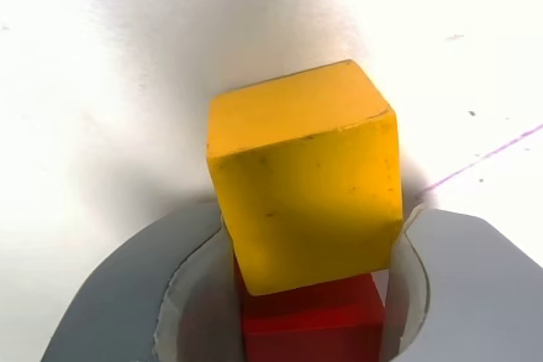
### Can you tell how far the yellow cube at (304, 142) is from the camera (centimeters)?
It's roughly 9.4 cm from the lens.

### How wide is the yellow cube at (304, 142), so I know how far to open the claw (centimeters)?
Something like 3.8 cm.

